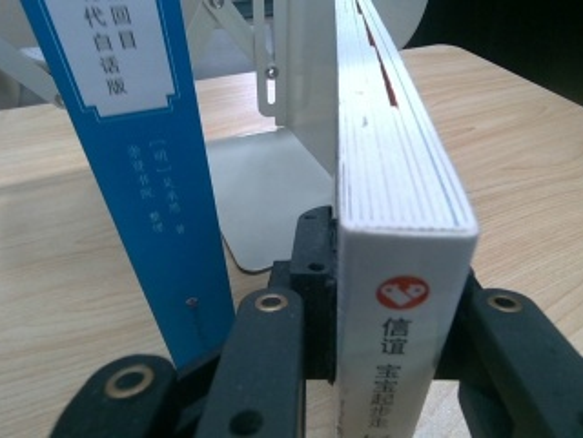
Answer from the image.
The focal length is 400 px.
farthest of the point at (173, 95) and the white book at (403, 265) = point at (173, 95)
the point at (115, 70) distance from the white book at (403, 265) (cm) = 7
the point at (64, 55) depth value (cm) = 8
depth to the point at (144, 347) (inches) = 7
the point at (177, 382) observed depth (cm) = 6
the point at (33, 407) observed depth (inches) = 6
